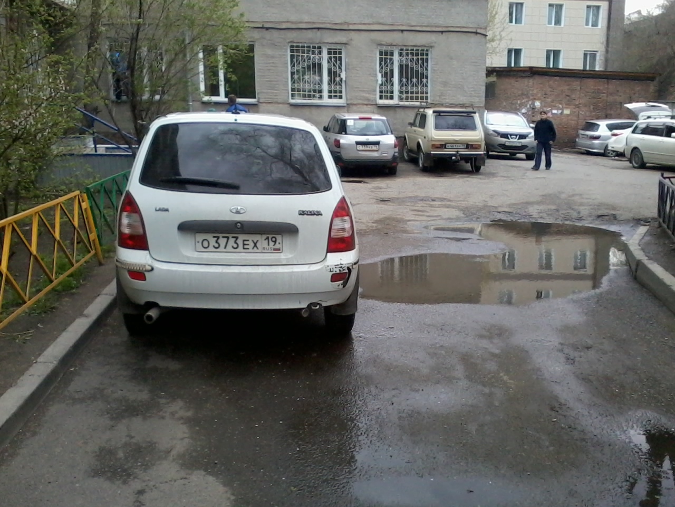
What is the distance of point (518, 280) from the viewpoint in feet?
25.1

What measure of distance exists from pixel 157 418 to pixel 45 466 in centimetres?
71

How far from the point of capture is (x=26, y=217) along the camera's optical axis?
5.63 metres

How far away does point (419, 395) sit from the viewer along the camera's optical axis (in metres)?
4.51

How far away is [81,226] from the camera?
7.71 metres

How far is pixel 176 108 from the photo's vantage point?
17.6 meters

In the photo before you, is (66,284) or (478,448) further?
(66,284)

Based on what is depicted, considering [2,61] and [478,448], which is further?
[2,61]

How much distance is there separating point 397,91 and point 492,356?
60.0ft

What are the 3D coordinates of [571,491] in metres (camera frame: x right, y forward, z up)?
(1.15, 3.42, -1.17)

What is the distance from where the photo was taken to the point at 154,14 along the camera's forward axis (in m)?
13.5

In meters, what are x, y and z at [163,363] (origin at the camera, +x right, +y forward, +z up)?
(-1.25, 5.00, -0.79)

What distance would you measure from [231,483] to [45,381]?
1735mm

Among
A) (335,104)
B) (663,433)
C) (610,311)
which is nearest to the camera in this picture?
(663,433)

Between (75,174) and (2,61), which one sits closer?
(2,61)

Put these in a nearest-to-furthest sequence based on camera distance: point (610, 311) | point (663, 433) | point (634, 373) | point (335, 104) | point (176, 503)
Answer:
point (176, 503), point (663, 433), point (634, 373), point (610, 311), point (335, 104)

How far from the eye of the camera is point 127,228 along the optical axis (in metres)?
4.78

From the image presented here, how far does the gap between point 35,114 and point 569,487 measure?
5617 millimetres

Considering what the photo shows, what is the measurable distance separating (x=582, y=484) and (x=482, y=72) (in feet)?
68.2

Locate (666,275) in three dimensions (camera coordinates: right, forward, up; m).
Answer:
(3.33, 7.05, -0.23)

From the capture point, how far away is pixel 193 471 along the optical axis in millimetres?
3539

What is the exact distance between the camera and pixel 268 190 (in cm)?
482

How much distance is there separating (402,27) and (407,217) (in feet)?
39.3
